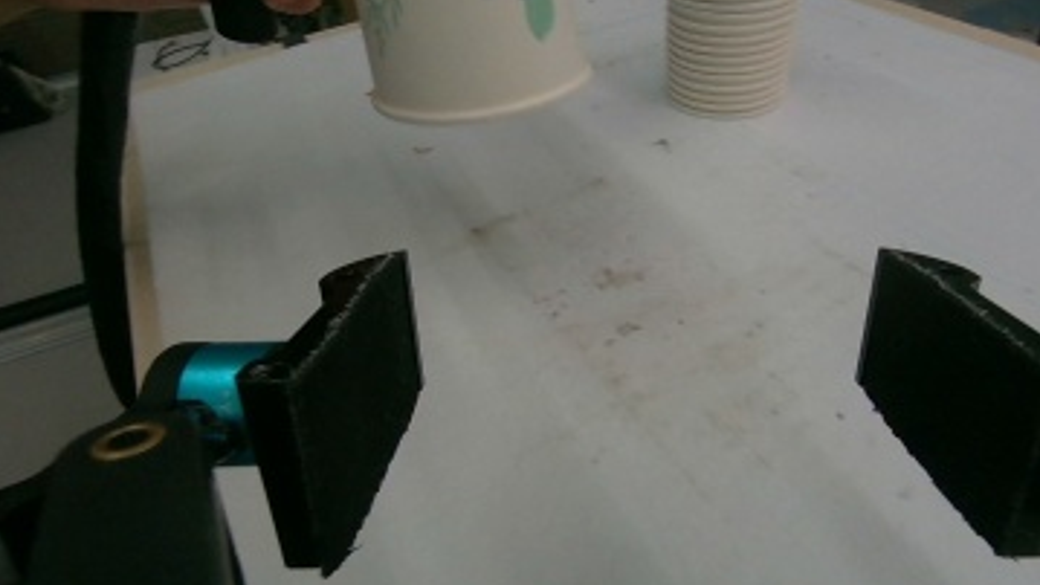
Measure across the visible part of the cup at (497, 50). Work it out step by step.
Physical size ~ 6.3 cm
Endpoints: (369, 50), (580, 50)
Size in pixels = 580 - 369 = 211 px
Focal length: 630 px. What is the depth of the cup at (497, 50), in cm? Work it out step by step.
Distance = focal length * physical size / size in pixels = 630 * 6.3 / 211 = 18.8 cm
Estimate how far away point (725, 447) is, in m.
0.205
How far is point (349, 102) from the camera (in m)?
0.410
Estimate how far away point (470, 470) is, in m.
0.205
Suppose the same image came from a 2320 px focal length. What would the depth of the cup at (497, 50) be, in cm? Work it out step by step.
Distance = focal length * physical size / size in pixels = 2320 * 6.3 / 211 = 69.3 cm
